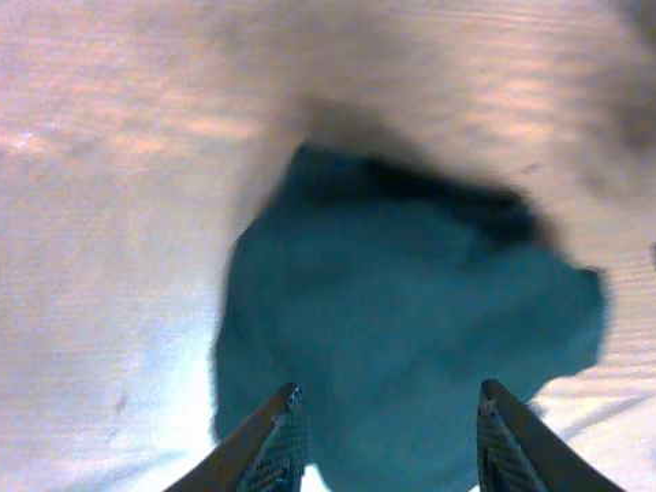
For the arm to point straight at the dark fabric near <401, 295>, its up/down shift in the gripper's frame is 3 inches down.
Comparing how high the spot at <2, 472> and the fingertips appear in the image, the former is lower.
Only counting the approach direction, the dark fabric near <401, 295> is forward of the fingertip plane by 7 inches.
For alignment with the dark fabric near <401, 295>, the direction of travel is right.
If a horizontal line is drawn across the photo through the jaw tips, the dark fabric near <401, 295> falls above it.
